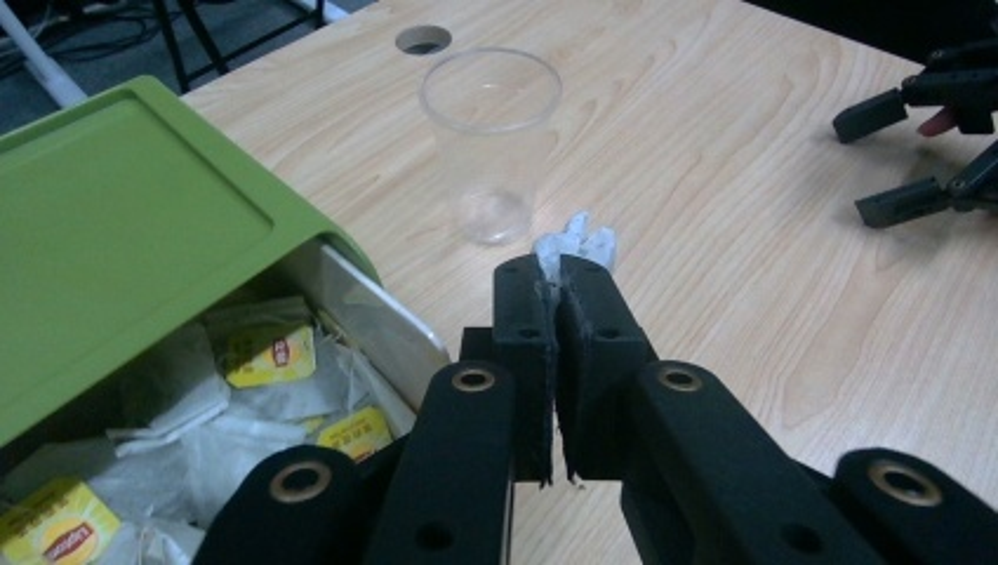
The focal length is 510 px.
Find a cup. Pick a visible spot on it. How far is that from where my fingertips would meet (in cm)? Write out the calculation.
Where the fingertips would meet: at (542, 316), depth ≈ 11.4 cm
Cup: at (490, 92), depth ≈ 28.8 cm
Ahead = object depth - fingertip depth = 28.8 - 11.4 = 17.4 cm
Right of the fingertips ≈ -1.4 cm
Down from the fingertips ≈ -11.5 cm
Distance = √(ahead² + right² + down²) = √(17.4² + (-1.4)² + (-11.5)²) = 20.9 cm
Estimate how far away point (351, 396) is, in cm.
20.7
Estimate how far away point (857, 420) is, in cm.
24.7
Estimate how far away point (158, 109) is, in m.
0.187
